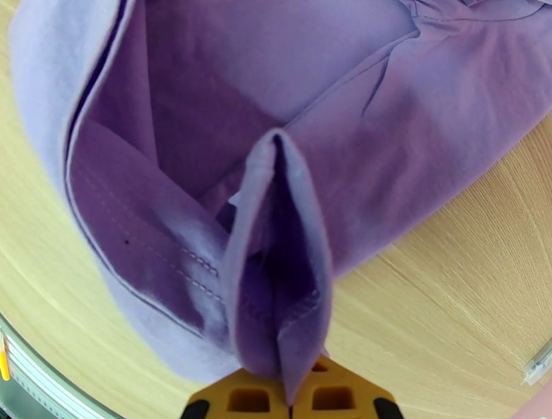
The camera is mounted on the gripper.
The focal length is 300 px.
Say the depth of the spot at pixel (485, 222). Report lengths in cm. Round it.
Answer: I'd say 14 centimeters.
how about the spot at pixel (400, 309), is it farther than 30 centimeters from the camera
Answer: No
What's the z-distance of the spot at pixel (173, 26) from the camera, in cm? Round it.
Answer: Roughly 12 centimeters from the viewpoint.
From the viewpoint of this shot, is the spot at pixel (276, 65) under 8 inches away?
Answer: Yes
